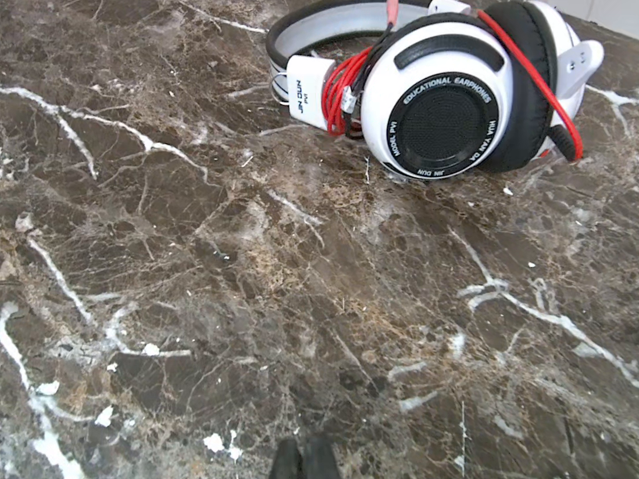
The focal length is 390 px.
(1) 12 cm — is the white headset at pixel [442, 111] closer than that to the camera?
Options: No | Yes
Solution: No
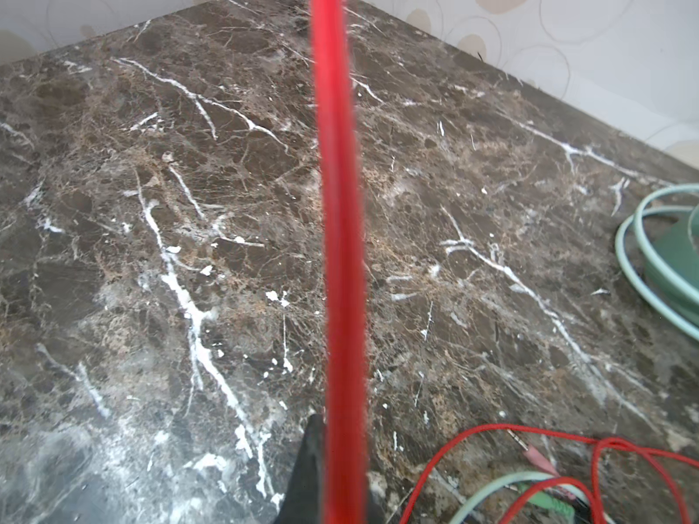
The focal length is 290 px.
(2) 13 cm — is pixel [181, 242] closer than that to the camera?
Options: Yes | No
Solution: No
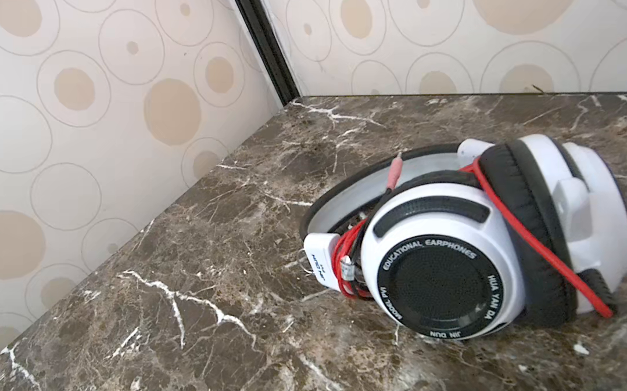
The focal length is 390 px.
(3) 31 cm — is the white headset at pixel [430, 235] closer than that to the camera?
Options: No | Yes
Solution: Yes
